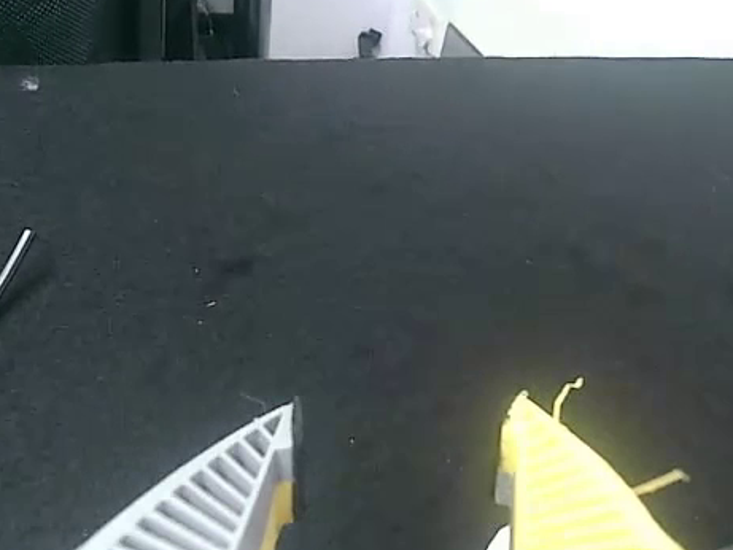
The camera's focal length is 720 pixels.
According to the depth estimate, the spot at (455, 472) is 24.2 cm from the camera.
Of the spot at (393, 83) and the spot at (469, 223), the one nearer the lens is the spot at (469, 223).
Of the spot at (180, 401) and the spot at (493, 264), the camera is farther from the spot at (493, 264).
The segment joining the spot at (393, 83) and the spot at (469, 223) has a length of 13.8 cm.
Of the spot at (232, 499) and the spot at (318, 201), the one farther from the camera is the spot at (318, 201).
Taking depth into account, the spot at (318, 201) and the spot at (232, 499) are 25.7 cm apart.
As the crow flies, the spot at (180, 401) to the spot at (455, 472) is 9.7 cm.
